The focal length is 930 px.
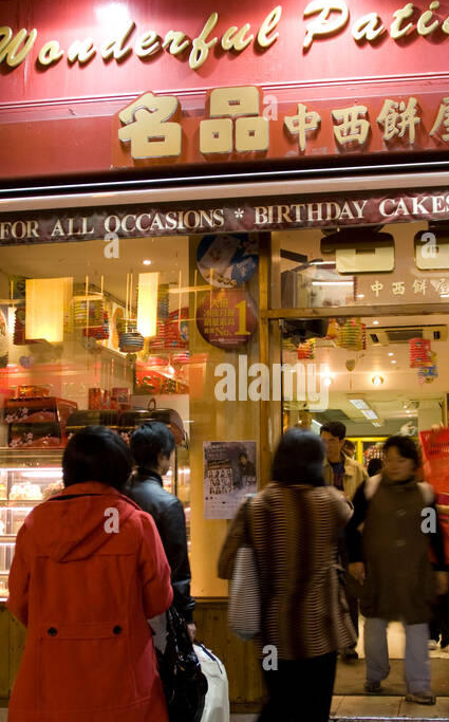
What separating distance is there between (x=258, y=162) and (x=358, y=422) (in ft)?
37.2

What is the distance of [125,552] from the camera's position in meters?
3.53

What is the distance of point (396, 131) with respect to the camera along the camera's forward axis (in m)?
6.68

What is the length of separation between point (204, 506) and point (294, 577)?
265 centimetres

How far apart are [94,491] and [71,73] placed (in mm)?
4668

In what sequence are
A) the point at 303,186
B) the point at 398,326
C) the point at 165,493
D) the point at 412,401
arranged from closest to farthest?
the point at 165,493 → the point at 303,186 → the point at 398,326 → the point at 412,401

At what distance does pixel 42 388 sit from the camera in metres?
8.09

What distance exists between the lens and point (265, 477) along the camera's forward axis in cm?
699

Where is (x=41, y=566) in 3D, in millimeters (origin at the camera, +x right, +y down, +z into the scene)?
(-702, 791, 3575)

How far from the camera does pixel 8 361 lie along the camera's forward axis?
8.19m

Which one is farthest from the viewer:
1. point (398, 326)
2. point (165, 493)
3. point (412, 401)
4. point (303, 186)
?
point (412, 401)

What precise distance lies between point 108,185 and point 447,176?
2497mm

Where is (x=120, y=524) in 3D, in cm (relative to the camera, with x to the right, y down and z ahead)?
(-39, 63, 355)

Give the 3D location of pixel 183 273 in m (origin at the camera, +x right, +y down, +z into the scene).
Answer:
(-0.33, -0.71, 7.71)

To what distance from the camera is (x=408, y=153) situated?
6659 mm

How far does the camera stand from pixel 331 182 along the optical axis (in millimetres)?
6504

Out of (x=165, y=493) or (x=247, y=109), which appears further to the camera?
(x=247, y=109)

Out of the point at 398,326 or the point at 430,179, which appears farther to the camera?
the point at 398,326

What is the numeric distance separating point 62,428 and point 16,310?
3.79 ft

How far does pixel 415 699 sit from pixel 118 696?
3.73 m

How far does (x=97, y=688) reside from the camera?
3428mm

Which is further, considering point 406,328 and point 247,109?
point 406,328

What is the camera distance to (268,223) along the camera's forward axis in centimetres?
659
